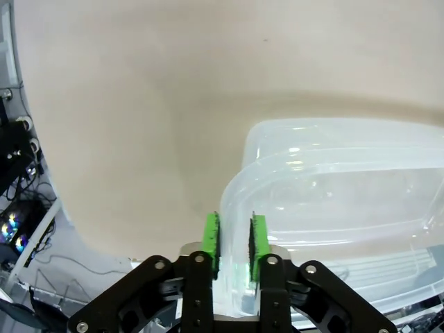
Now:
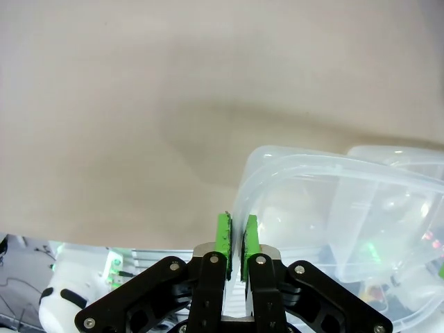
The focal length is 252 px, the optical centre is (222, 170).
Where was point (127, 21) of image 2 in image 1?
out of view
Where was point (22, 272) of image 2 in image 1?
[69, 250]
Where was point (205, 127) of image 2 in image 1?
out of view
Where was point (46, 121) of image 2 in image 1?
[268, 104]
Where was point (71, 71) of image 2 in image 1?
[333, 31]
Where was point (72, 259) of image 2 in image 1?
hidden
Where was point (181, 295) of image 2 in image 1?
on the gripper
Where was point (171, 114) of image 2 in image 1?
[432, 118]
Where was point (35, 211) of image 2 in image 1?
[196, 232]
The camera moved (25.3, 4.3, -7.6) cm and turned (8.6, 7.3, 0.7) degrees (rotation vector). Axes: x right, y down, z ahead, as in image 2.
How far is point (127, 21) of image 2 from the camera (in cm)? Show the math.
Match in image 1: out of view, so can't triangulate
Estimated depth ~ 24.4 cm
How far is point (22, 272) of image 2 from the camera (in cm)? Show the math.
Match in image 1: (69, 250)
Lens distortion: too large to triangulate
Estimated depth ~ 159.0 cm
